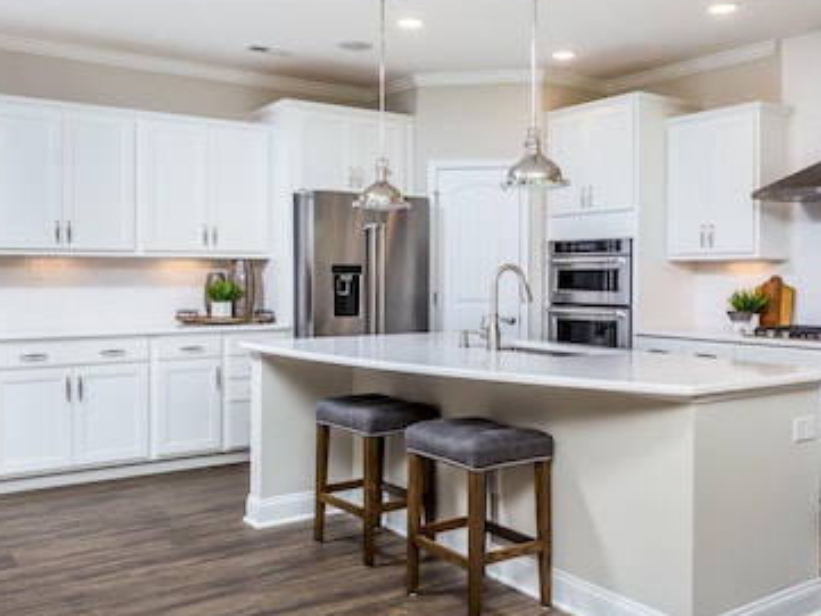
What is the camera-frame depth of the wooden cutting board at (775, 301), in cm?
544.1
